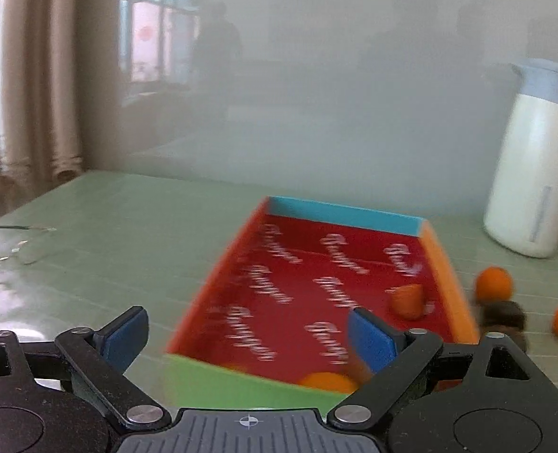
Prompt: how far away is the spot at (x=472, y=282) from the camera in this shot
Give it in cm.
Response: Estimated at 34.4 cm.

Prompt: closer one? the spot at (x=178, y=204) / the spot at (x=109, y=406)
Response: The spot at (x=109, y=406) is nearer.

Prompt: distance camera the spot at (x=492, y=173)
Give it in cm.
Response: 49.5 cm or so.

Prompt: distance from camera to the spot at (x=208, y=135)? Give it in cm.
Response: 57.8 cm from the camera.

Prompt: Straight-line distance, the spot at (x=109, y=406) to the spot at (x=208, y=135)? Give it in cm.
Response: 55.9 cm

